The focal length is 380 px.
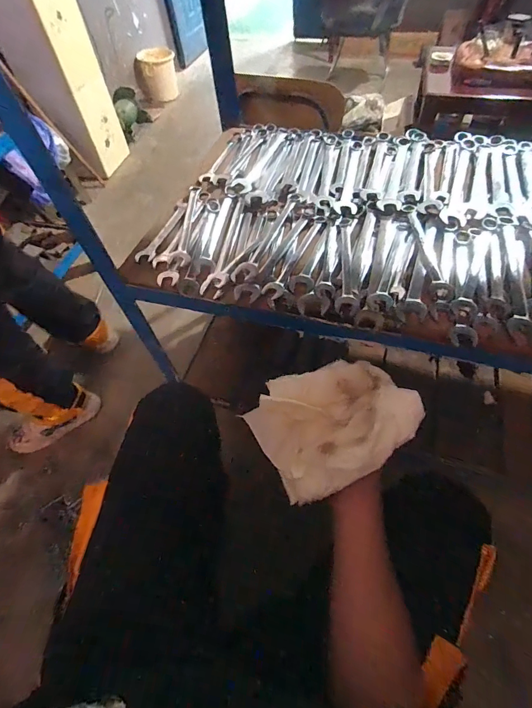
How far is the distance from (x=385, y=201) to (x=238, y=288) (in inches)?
13.49

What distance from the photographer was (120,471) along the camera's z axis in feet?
2.014

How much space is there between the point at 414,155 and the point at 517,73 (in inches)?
49.35

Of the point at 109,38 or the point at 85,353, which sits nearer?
the point at 85,353

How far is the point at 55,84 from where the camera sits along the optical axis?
1681mm

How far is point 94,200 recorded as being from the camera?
1.918 meters

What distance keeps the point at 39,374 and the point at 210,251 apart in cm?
85.4

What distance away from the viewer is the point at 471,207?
66.2 centimetres

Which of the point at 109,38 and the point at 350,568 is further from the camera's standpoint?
the point at 109,38

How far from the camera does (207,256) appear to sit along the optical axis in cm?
68.2

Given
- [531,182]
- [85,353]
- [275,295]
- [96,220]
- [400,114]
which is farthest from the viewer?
[96,220]

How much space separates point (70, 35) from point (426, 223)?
1939 mm

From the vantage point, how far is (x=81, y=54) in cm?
168.0

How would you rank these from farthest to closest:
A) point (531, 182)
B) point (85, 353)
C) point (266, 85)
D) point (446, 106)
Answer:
1. point (446, 106)
2. point (85, 353)
3. point (266, 85)
4. point (531, 182)

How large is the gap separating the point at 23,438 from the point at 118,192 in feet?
4.524

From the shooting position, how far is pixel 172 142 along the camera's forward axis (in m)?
2.155

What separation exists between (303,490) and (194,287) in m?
0.372

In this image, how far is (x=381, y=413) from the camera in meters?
0.516

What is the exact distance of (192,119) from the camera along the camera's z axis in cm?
228.9

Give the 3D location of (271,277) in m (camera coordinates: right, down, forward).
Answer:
(0.010, -0.135, 0.646)

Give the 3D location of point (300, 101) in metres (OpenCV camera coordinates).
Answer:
(0.089, -0.658, 0.914)

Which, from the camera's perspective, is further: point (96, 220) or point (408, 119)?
point (96, 220)

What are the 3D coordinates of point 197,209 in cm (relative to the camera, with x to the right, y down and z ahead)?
(-13.9, -29.6, 74.5)
